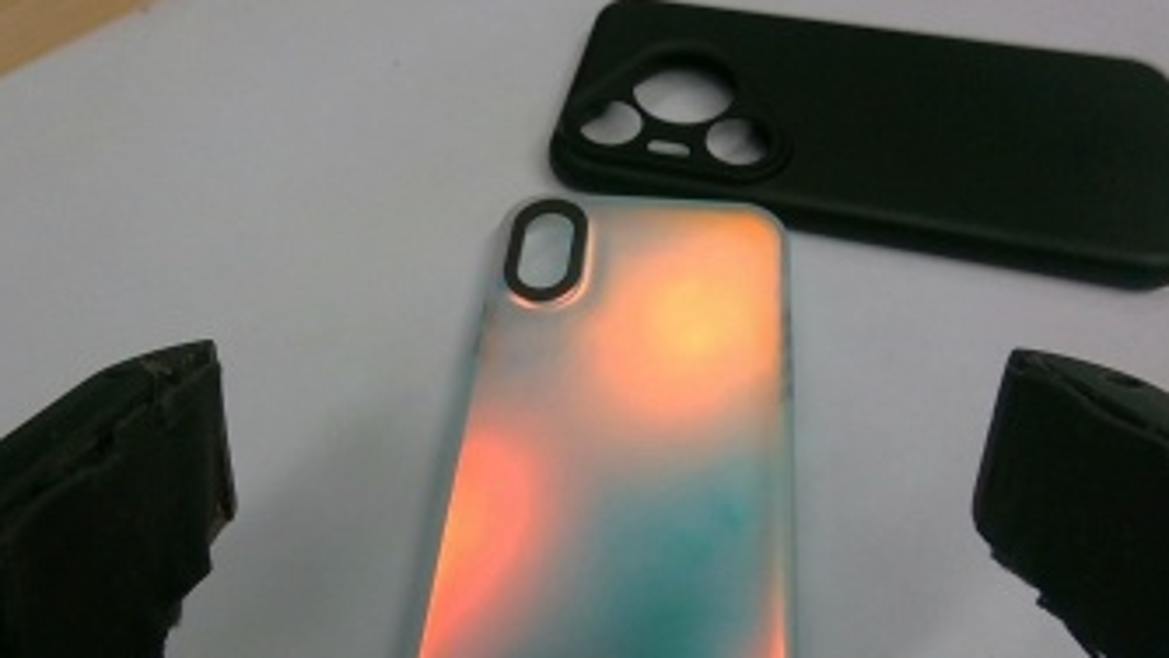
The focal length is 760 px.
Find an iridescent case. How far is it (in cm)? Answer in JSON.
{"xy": [607, 642], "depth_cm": 14.7}
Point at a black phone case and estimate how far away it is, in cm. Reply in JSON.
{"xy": [967, 148], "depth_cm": 20.0}
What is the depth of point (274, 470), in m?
0.179
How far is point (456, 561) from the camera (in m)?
0.157
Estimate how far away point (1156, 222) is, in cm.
18.5
